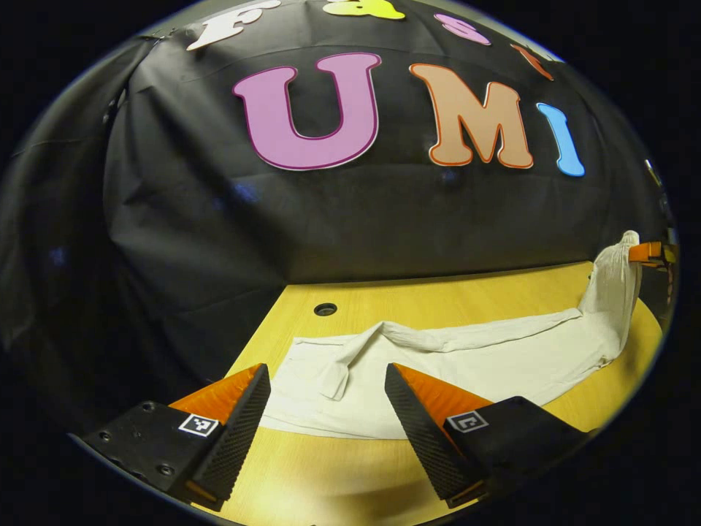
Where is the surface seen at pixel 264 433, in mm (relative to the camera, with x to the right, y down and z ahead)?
(-103, 249, 208)

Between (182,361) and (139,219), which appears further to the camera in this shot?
(182,361)

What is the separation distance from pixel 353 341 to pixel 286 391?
0.436 ft

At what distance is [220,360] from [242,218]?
0.529m

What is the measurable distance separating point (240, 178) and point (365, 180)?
27.5cm

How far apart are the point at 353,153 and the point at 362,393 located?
48.0cm

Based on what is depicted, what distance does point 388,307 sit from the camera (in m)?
0.501

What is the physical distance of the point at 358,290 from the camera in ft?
1.934

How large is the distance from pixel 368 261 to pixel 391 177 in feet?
0.763

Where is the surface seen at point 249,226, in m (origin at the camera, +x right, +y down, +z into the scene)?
(-0.241, -0.100, 0.518)

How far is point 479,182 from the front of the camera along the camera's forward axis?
1.511 feet

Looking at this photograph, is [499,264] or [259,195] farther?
[499,264]

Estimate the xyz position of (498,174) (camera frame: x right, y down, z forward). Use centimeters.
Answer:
(36.6, -24.4, 44.9)

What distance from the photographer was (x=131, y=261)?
1.373 ft

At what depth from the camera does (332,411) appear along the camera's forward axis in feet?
0.809

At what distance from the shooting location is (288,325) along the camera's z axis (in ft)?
1.513

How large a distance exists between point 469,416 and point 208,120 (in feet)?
2.110

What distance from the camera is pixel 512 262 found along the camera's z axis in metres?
0.569

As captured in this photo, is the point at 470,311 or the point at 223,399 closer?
the point at 223,399

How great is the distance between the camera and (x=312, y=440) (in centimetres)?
20.2

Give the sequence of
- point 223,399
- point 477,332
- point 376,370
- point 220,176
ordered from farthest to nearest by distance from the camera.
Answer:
point 220,176
point 477,332
point 376,370
point 223,399

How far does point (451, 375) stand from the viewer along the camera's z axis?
276 millimetres

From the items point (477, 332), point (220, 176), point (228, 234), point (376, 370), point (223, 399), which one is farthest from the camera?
point (228, 234)
